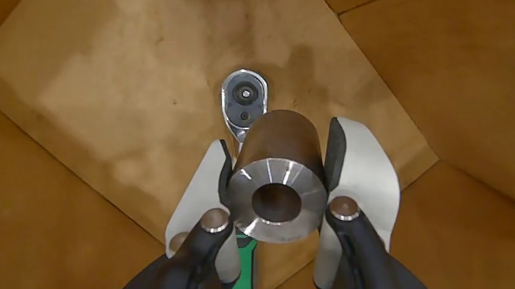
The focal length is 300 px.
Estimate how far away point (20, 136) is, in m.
0.211
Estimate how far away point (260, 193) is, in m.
0.105
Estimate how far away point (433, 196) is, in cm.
23.4
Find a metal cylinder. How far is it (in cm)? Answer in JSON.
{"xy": [276, 187], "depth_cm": 10.6}
